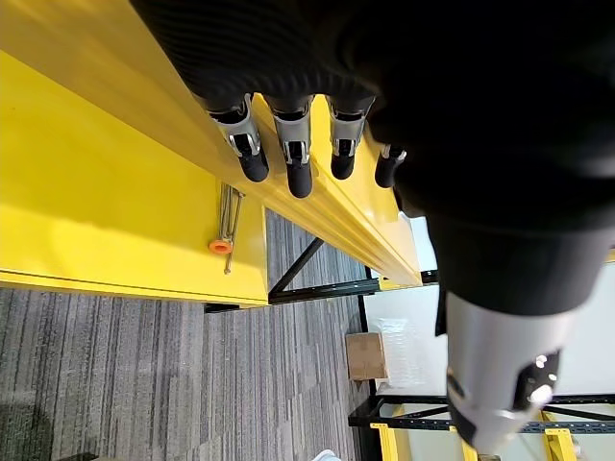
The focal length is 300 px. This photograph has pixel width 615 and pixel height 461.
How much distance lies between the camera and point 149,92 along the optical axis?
0.114 meters

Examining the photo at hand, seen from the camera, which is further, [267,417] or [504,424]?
[267,417]

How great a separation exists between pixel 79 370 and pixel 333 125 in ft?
2.295

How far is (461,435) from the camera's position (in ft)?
0.344

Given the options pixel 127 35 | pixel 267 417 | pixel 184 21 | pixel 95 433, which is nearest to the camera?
pixel 184 21

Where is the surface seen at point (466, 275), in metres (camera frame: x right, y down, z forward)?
(0.034, 0.006, 0.068)

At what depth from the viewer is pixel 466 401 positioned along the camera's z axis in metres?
0.090

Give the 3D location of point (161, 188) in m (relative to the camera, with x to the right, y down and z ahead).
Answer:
(-0.284, -0.111, 0.564)

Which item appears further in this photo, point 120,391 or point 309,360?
point 309,360

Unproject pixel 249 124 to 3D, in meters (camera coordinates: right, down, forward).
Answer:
(-0.025, -0.047, 0.116)

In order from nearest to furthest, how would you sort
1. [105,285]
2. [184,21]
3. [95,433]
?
[184,21], [105,285], [95,433]

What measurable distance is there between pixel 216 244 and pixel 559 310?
0.638m

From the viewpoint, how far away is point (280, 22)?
66 mm

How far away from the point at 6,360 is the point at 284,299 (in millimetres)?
542

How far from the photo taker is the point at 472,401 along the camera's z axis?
88 mm

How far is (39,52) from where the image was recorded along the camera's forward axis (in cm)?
9.5

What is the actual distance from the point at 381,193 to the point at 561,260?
278mm

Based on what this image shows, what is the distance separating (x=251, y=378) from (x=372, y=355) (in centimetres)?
85.2

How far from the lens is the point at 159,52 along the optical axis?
0.099m

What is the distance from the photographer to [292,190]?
167 mm

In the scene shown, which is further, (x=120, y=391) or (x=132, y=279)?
(x=120, y=391)

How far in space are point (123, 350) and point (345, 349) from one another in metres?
1.205

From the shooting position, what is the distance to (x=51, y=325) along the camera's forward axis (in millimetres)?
556
